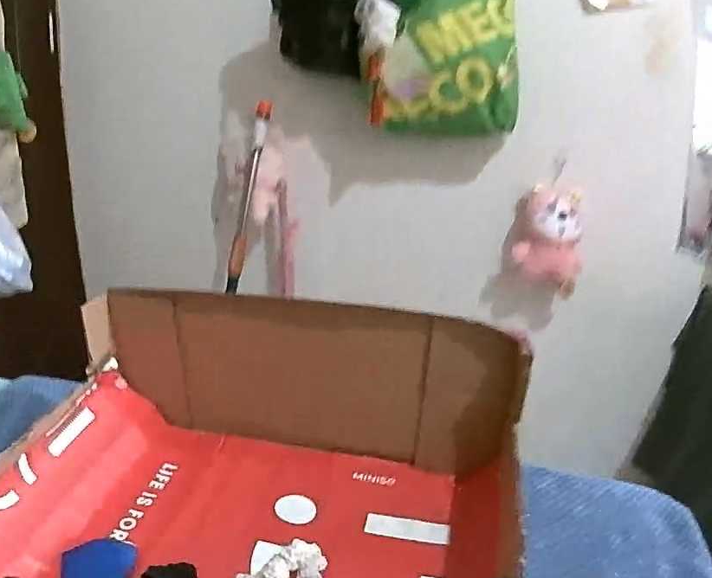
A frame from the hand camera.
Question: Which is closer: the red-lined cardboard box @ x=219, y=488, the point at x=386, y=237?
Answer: The red-lined cardboard box @ x=219, y=488

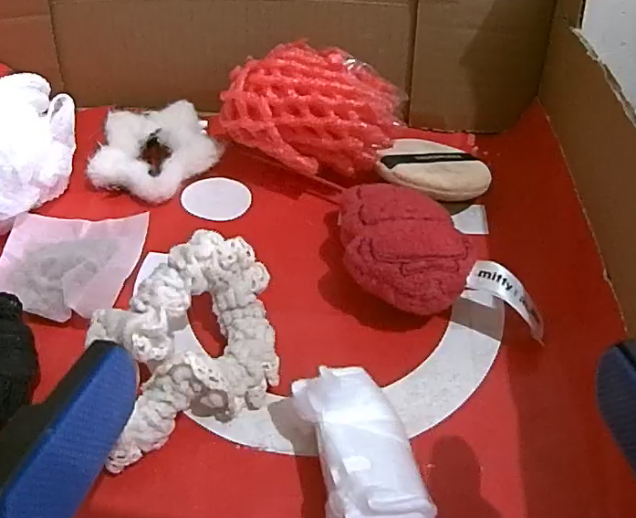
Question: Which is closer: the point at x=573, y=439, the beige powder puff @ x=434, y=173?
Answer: The point at x=573, y=439

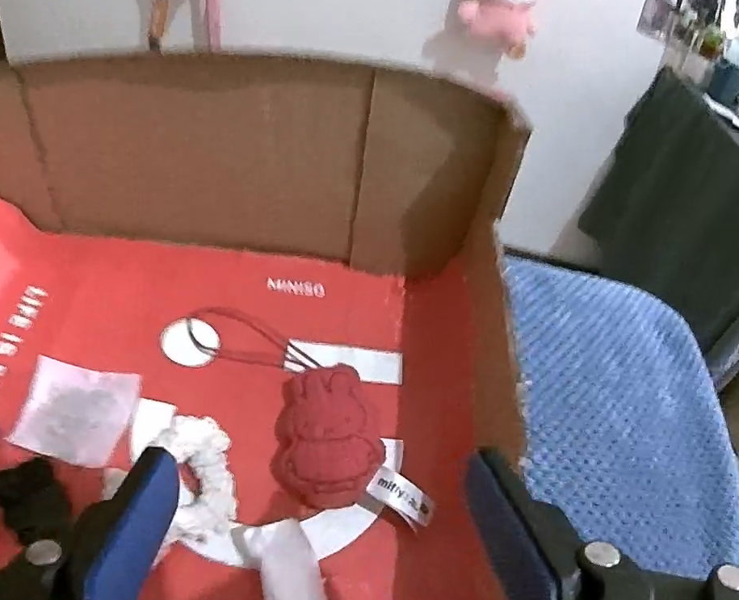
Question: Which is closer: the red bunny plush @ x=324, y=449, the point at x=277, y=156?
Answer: The red bunny plush @ x=324, y=449

